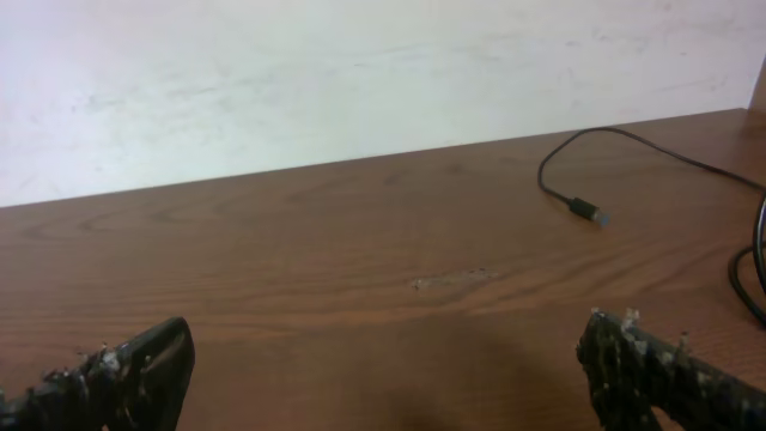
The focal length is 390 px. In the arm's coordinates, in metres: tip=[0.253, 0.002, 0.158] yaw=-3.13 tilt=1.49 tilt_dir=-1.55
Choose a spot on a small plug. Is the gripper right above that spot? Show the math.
Small plug: at (583, 208)
Spot straight below the gripper: below the image
Offset right in the image ~ 0.194 m
Offset up in the image ~ 0.298 m
Image right, in the arm's axes = (cos(yaw), sin(yaw)) = (cos(-3.13), sin(-3.13)) = (-1.000, -0.012)
Image up, in the arm's axes = (-sin(yaw), cos(yaw)) = (0.012, -1.000)
Move = offset right * image right + offset up * image up = 0.194 * (-1.000, -0.012) + 0.298 * (0.012, -1.000) = (-0.190, -0.300) m
Goal = tip + move = (0.253, 0.002) + (-0.190, -0.300) = (0.063, -0.298) m
Distance to move = sqrt((-0.190)**2 + (-0.300)**2) = 0.355 m
Lined up (within 0.02 m)? 0.355 >= 0.02, so no
